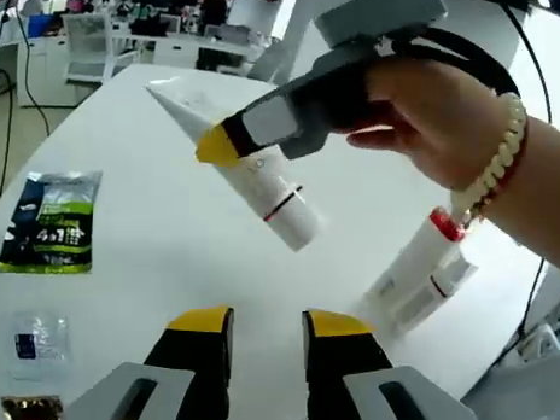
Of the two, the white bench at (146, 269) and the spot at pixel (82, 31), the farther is the spot at pixel (82, 31).
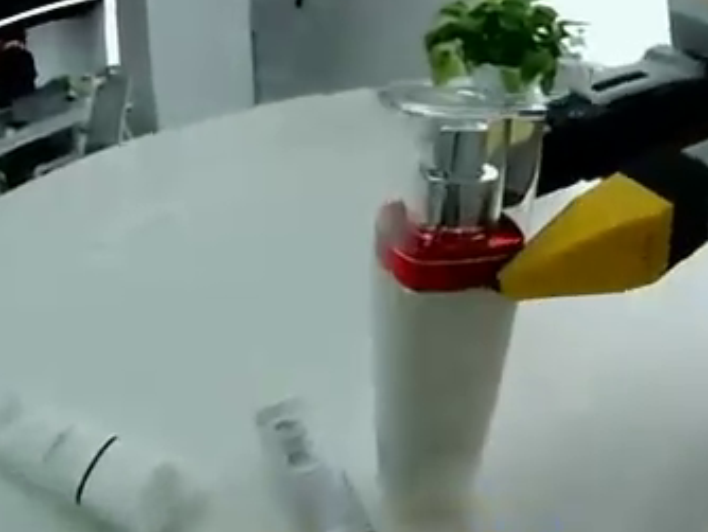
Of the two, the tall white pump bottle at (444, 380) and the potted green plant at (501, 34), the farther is the potted green plant.
